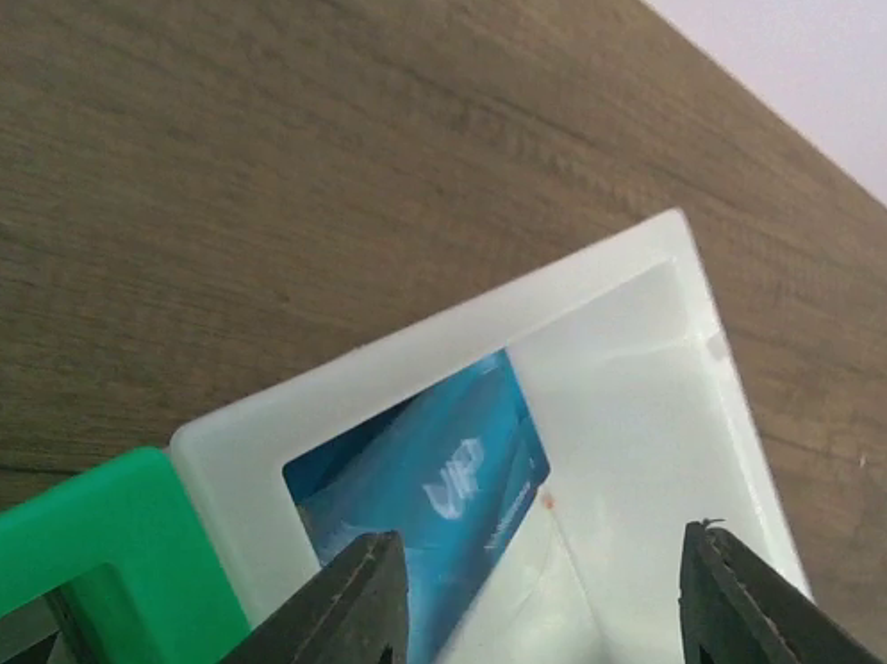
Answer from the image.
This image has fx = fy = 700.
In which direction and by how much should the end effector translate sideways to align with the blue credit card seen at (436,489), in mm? left: 27
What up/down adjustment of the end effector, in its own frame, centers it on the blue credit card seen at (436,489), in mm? down: 41
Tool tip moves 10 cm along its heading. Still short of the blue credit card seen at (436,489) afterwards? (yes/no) No
